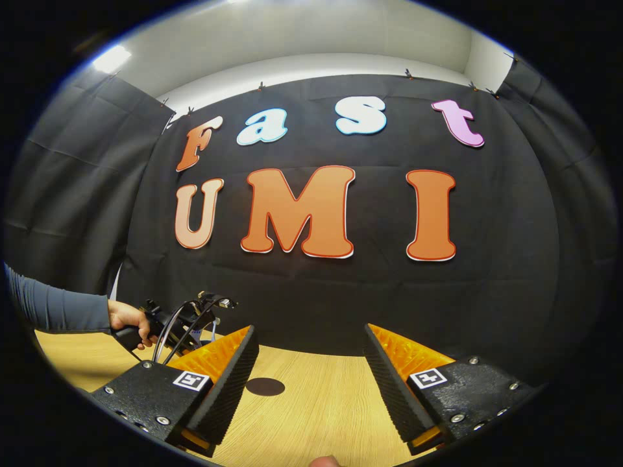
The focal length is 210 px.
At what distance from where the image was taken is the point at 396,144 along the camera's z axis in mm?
537

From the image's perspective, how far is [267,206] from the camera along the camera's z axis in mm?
624

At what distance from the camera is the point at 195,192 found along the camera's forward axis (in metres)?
0.749

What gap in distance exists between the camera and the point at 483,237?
0.423 meters

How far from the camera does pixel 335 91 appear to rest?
656 mm

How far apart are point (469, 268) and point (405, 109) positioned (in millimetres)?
608

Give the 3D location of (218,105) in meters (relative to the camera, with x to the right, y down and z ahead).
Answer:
(-0.512, -0.819, 0.862)

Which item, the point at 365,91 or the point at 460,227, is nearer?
the point at 460,227

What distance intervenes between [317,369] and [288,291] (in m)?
0.274

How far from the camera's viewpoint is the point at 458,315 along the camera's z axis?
43.3 centimetres

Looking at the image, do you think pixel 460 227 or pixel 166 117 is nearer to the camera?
pixel 460 227

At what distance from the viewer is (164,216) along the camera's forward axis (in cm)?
78.5

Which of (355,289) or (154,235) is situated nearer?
(355,289)

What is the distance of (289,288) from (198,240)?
407 mm

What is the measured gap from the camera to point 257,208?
0.634 metres

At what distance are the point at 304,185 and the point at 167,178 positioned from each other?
745 millimetres

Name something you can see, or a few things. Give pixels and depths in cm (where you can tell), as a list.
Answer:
- coaster [265, 388]: 34.1 cm
- grey-blue sleeve [58, 308]

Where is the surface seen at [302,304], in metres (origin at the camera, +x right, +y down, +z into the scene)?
(-0.024, 0.230, 0.563)
